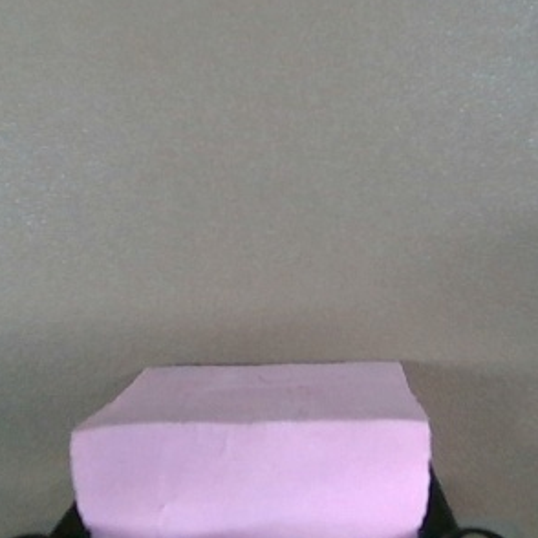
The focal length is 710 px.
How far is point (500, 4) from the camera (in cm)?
17.9
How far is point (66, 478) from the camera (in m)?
0.18
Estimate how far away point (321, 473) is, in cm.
11.8
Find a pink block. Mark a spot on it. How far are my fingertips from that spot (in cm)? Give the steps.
Where the fingertips would meet: at (268, 473), depth ≈ 16.4 cm
Pink block: at (251, 496), depth ≈ 11.8 cm
Forward = object depth − fingertip depth = 11.8 − 16.4 = -4.6 cm
Right of the fingertips ≈ 0.0 cm
Down from the fingertips ≈ -1.3 cm
Total distance = √(forward² + right² + down²) = √((-4.6)² + 0.0² + (-1.3)²) = 4.8 cm
